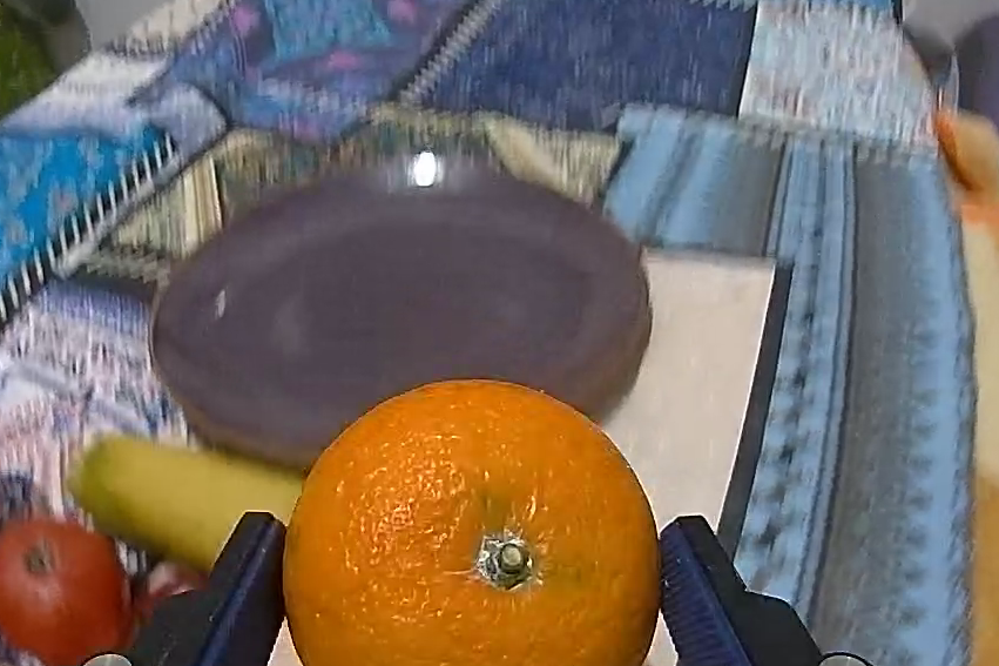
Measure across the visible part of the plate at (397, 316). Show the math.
Actual size ~ 19.5 cm
Edges: (152, 347), (640, 261)
Size in the image = sqrt((640 - 152)**2 + (347 - 261)**2) = 496 px
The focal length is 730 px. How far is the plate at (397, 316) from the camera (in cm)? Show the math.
Depth = focal length * actual size / size in the image = 730 * 19.5 / 496 = 28.7 cm
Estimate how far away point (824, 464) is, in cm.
21.8
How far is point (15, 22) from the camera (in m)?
1.300
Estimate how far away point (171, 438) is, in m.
0.261
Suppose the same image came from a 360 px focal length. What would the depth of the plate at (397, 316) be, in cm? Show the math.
Depth = focal length * actual size / size in the image = 360 * 19.5 / 496 = 14.2 cm
